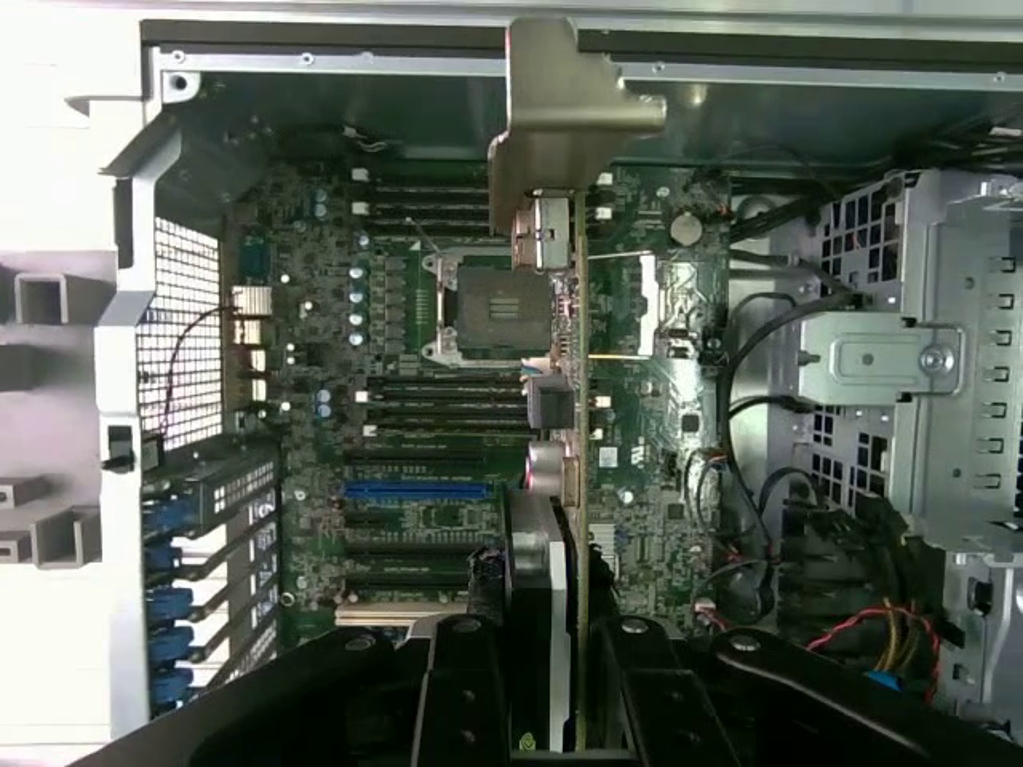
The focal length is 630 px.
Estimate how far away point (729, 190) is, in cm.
39.5
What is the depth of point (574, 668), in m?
0.122
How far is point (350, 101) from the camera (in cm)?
28.5
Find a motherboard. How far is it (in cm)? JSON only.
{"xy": [409, 342], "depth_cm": 39.8}
